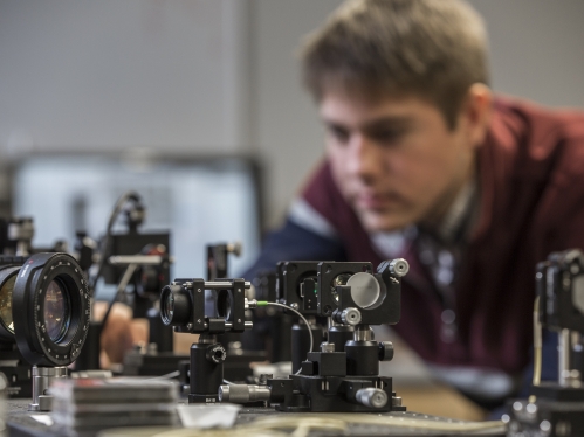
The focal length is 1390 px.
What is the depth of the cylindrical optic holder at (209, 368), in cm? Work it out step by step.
Opposite edges: (208, 334), (206, 402)
True size: about 5.5 cm
Apparent size = sqrt((208 - 206)^2 + (402 - 334)^2) = 68 px
Distance = focal length * true size / apparent size = 1390 * 5.5 / 68 = 112.4 cm
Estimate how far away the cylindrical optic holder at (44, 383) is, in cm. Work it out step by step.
Opposite edges: (48, 367), (48, 410)
True size: about 3.5 cm
Apparent size = 410 - 367 = 43 px
Distance = focal length * true size / apparent size = 1390 * 3.5 / 43 = 113.1 cm
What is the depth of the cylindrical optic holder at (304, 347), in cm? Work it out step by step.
Opposite edges: (294, 324), (294, 372)
True size: about 4.1 cm
Apparent size = 372 - 324 = 48 px
Distance = focal length * true size / apparent size = 1390 * 4.1 / 48 = 118.7 cm
